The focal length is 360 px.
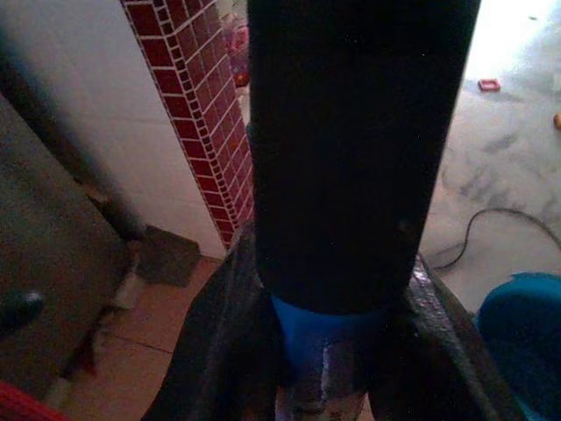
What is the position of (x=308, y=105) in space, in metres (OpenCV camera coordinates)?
(0.004, -0.015, 0.056)

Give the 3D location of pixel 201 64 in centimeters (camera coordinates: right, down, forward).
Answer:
(-14.1, -24.6, 62.5)

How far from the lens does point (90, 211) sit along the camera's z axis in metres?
0.855

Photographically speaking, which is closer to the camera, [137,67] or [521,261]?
[137,67]

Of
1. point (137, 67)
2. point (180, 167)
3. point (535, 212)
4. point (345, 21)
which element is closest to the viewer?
point (345, 21)

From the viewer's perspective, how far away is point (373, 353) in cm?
6.7

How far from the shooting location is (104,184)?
96.2cm

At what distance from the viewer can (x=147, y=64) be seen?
1.934 feet

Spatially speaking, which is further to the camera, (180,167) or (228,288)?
(180,167)

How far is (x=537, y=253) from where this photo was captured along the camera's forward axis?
3.065 ft

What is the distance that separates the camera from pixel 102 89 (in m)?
0.688

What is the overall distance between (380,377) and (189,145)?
2.251 ft

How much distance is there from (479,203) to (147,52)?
38.50 inches

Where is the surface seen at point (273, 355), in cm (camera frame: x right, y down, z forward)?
(-0.1, 2.6, 6.2)

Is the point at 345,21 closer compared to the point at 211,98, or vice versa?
the point at 345,21

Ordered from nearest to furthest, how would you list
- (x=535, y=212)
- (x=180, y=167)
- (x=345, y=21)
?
(x=345, y=21) < (x=180, y=167) < (x=535, y=212)

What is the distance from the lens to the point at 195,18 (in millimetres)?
589

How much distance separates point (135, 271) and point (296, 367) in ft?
3.365

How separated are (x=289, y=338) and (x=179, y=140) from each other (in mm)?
698

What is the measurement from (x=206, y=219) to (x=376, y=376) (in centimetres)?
87.2

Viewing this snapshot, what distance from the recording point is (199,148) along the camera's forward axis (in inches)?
27.72

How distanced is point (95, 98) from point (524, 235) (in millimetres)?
1108

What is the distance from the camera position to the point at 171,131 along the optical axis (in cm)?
70.4
